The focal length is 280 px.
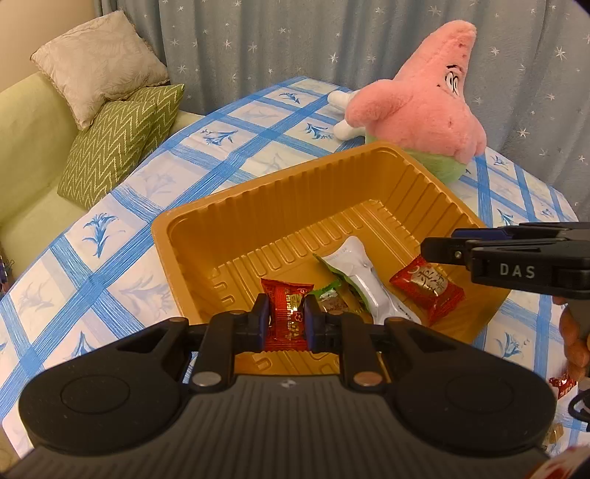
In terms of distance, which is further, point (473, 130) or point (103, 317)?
point (473, 130)

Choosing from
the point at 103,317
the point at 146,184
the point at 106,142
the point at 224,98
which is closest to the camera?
the point at 103,317

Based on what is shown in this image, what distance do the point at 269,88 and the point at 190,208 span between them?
0.454 metres

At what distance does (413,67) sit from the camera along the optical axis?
280 millimetres

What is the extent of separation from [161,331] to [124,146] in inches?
29.96

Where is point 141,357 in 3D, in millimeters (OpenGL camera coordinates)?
(-41, -35, -63)

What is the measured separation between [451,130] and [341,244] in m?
0.191

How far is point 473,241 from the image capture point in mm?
147

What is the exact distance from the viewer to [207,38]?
2.430ft

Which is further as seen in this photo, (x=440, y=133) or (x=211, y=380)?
(x=440, y=133)

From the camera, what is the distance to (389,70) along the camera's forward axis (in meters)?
0.571

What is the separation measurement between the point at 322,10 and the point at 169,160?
1.752ft

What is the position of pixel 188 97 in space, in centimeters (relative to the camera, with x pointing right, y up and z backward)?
(-38.8, 53.3, -93.9)

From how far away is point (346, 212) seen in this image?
0.311 m

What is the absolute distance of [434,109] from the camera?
26.4 centimetres

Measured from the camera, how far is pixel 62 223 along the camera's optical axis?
2.225ft

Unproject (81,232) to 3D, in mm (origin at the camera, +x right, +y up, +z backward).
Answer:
(-251, 1, -266)

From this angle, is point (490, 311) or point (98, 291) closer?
point (490, 311)

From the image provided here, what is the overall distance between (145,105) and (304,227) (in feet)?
2.201

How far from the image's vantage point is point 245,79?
30.33 inches

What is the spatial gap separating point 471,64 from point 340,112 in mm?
338

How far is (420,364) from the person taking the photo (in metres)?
0.062

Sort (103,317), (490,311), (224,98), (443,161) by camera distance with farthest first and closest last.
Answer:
1. (224,98)
2. (443,161)
3. (103,317)
4. (490,311)
